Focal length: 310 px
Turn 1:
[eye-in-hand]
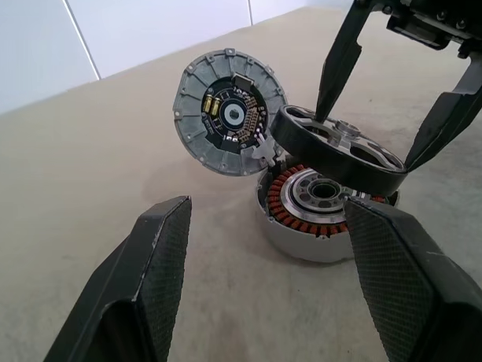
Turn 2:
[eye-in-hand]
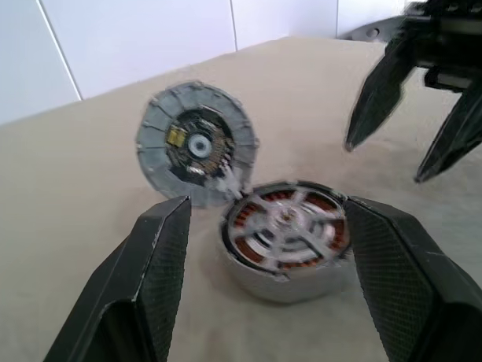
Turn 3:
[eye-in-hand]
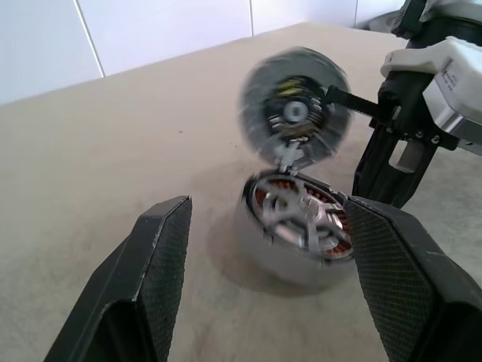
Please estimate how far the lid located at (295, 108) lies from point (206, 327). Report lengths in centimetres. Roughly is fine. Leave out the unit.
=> 15
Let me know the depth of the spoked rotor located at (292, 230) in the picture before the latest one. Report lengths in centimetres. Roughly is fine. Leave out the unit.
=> 18
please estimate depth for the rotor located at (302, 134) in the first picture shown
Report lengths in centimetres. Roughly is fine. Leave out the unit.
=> 15
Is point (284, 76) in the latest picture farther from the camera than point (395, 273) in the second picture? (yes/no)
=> yes
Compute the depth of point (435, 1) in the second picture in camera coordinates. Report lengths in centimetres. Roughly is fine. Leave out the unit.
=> 17
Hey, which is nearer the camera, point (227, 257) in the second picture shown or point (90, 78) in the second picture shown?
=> point (227, 257) in the second picture shown
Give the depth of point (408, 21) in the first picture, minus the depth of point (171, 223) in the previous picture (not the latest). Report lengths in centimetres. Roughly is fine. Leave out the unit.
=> 9
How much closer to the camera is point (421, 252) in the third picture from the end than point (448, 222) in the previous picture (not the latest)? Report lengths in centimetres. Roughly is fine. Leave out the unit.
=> 14
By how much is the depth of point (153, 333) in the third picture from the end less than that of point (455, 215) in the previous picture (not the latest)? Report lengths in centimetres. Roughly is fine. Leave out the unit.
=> 14
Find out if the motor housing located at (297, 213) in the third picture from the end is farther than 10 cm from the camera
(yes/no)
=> yes
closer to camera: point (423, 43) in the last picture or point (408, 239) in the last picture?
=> point (408, 239) in the last picture
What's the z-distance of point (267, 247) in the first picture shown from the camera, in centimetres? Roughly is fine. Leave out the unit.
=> 20
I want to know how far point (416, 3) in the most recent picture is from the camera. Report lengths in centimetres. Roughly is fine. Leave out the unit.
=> 19
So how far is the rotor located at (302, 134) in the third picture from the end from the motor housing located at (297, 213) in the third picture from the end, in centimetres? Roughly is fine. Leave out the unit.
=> 5
